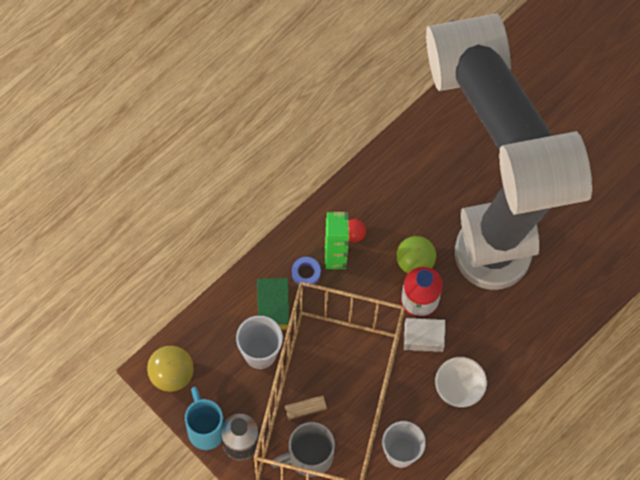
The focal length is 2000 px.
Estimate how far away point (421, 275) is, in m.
3.564
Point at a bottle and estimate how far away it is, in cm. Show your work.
Pixel: (421, 292)
Edge pixels: (403, 287), (439, 296)
Apparent span = sqrt((439 - 403)^2 + (296 - 287)^2) = 37 px
True span ≈ 6.6 cm
Distance from the camera = focal length * true span / apparent span = 2000 * 6.6 / 37 = 356.8 cm
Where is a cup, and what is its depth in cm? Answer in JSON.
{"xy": [403, 443], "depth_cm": 361.0}
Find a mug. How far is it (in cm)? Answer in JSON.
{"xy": [204, 422], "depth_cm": 361.7}
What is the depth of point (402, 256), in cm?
366.6
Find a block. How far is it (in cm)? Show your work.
Pixel: (305, 407)
Edge pixels: (287, 412), (324, 402)
Apparent span = sqrt((324 - 287)^2 + (412 - 402)^2) = 38 px
True span ≈ 6.9 cm
Distance from the camera = focal length * true span / apparent span = 2000 * 6.9 / 38 = 363.2 cm
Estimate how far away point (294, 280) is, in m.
3.702
